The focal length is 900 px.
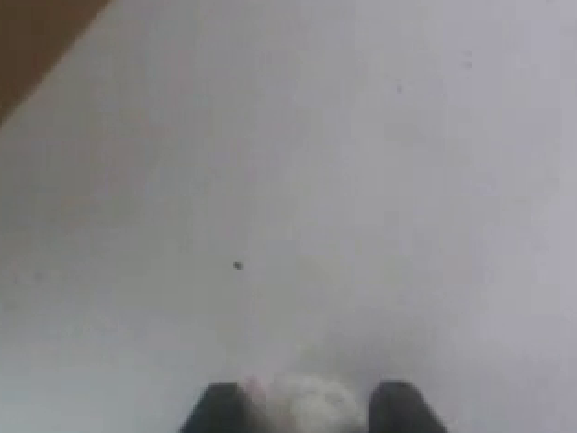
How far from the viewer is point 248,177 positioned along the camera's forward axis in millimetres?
134

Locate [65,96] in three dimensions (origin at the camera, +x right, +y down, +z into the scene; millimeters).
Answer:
(-34, -18, 138)

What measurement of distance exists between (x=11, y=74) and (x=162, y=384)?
5.0cm

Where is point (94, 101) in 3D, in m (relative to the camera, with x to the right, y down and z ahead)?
(-0.029, -0.017, 0.137)

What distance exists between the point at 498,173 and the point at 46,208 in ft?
0.220

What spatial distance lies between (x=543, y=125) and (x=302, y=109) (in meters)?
0.035

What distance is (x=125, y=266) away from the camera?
13.4cm

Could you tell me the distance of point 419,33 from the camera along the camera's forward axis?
134mm

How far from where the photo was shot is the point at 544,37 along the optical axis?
0.132m

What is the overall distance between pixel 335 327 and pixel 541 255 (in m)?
0.031

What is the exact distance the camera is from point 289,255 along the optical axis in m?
0.132

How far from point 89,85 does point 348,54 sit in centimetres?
3.9

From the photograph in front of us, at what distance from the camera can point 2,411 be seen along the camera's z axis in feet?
0.438

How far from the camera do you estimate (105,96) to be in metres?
0.137

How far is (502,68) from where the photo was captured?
0.435ft

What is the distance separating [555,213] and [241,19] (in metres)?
0.054

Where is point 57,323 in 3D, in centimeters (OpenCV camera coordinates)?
(-3.4, 1.6, 13.4)

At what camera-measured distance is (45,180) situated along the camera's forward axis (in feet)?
0.448
